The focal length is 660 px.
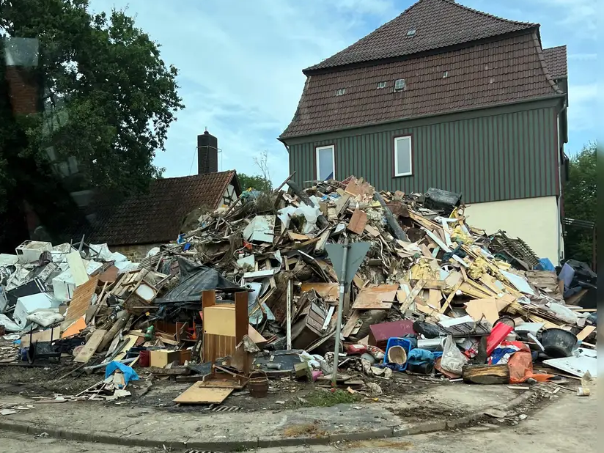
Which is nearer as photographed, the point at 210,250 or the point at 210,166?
the point at 210,250

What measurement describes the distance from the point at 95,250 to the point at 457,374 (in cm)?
1312

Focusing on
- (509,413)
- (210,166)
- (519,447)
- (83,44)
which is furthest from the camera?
(210,166)

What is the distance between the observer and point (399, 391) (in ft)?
31.4

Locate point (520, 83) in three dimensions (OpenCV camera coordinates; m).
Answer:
(6.90, -4.54, 20.98)

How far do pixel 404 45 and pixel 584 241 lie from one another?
73.3ft

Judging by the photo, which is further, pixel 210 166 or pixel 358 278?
pixel 210 166

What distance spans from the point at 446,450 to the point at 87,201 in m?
23.3

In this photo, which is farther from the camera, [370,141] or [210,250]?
[370,141]

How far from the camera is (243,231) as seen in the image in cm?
1380

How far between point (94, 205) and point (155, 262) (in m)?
14.7

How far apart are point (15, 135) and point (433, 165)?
15.4 meters

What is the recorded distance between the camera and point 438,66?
74.2 feet

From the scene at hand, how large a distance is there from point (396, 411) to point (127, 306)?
6.27 metres

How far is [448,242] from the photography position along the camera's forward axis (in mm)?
15388

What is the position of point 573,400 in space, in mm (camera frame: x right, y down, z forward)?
(3866, 2481, 9595)

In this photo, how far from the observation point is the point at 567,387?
10.4 metres

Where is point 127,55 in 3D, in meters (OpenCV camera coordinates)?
(-7.38, -7.24, 27.44)

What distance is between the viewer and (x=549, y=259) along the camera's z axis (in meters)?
20.3

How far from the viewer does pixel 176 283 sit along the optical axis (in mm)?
12783

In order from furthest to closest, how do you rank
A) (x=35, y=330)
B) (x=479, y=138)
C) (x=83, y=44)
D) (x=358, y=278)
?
(x=83, y=44), (x=479, y=138), (x=35, y=330), (x=358, y=278)

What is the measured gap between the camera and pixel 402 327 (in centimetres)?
1146

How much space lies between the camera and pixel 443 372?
1075cm
